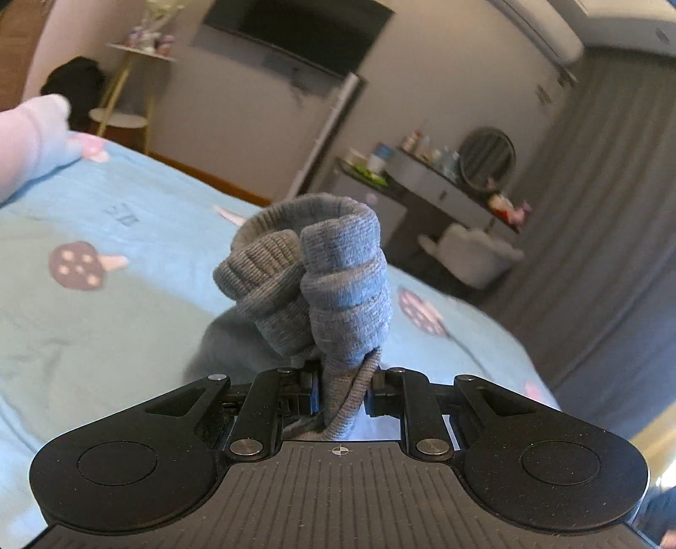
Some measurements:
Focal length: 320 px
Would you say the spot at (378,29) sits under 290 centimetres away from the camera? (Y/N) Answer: Y
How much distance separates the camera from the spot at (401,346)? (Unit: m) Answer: about 0.533 metres
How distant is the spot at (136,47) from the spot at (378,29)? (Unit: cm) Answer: about 128.2 centimetres
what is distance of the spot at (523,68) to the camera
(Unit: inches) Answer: about 58.2 inches
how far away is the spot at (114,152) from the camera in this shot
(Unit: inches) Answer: about 20.6 inches
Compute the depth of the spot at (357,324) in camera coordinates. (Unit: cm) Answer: about 10.0 centimetres
